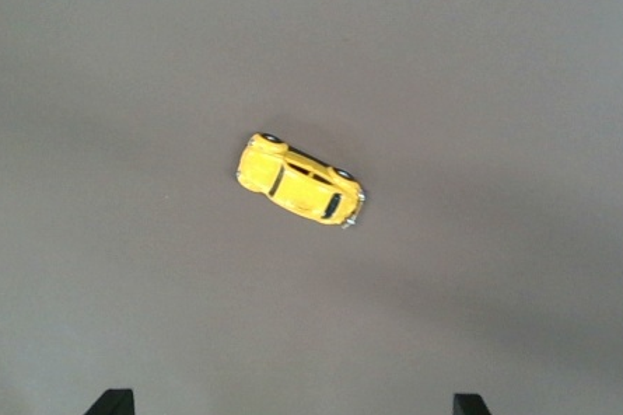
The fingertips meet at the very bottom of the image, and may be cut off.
How far are you from the yellow beetle car? Measure from the fingertips. Measure in metres. -> About 0.285 m
